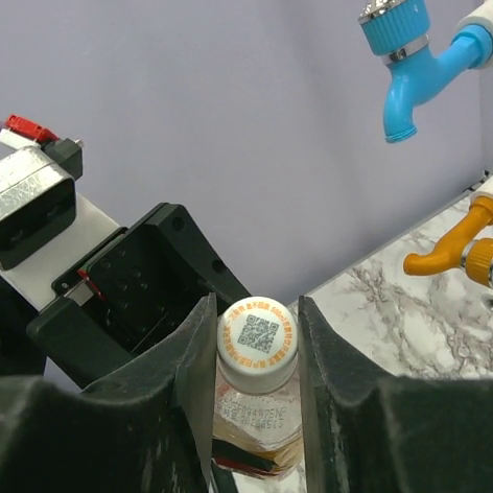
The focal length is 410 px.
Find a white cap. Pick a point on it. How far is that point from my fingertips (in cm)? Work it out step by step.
Where the fingertips would meet: at (262, 307), depth ≈ 14.9 cm
White cap: at (258, 334), depth ≈ 13.9 cm
Ahead = object depth - fingertip depth = 13.9 - 14.9 = -1.0 cm
Right of the fingertips ≈ -0.1 cm
Down from the fingertips ≈ 0.8 cm
Total distance = √(ahead² + right² + down²) = √((-1.0)² + (-0.1)² + 0.8²) = 1.3 cm
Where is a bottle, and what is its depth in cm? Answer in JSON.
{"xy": [258, 436], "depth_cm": 16.8}
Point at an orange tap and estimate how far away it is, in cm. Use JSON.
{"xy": [486, 211], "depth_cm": 36.1}
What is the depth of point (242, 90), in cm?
56.8
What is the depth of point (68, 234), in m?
0.202
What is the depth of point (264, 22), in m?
0.535
